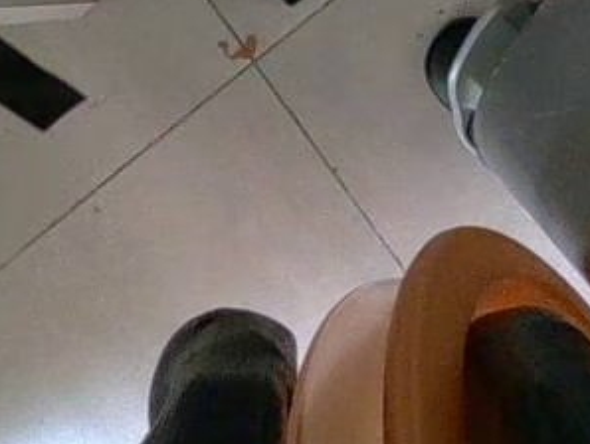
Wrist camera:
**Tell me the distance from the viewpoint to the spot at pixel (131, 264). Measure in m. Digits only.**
0.684

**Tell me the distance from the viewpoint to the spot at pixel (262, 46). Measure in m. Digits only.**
0.617

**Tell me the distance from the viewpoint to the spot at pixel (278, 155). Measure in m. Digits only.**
0.636

